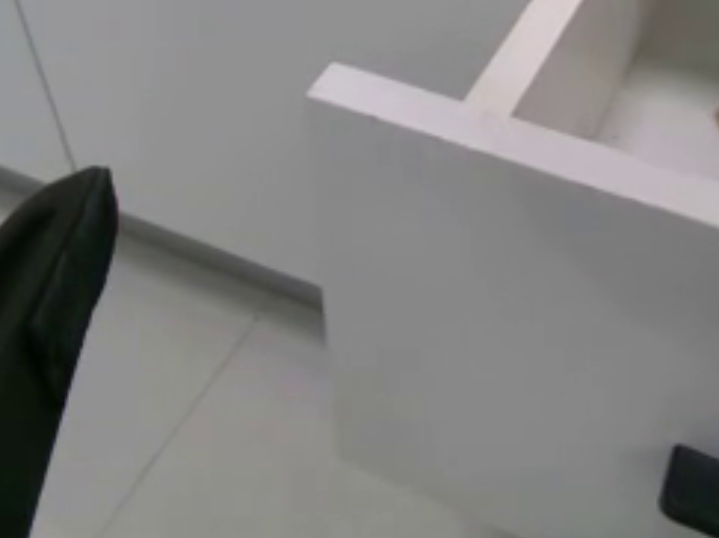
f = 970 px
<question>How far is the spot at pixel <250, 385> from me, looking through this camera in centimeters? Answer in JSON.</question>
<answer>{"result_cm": 84.3}</answer>
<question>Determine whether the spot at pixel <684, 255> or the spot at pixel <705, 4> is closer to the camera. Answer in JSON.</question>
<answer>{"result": "spot at pixel <684, 255>"}</answer>
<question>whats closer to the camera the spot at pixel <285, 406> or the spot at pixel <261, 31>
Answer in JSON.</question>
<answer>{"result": "spot at pixel <261, 31>"}</answer>
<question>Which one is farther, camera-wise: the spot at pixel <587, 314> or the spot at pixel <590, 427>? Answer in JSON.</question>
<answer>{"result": "spot at pixel <590, 427>"}</answer>
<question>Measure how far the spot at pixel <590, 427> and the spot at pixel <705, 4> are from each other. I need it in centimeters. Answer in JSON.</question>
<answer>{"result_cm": 36.6}</answer>
